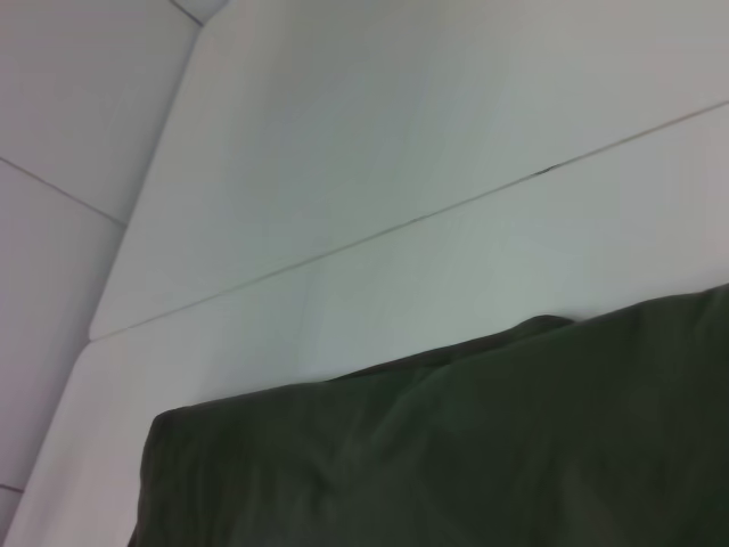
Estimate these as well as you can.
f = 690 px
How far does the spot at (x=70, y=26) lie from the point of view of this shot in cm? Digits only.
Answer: 101.6
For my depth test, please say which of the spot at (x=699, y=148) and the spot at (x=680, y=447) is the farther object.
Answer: spot at (x=699, y=148)
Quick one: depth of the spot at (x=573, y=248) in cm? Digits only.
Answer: 39.1
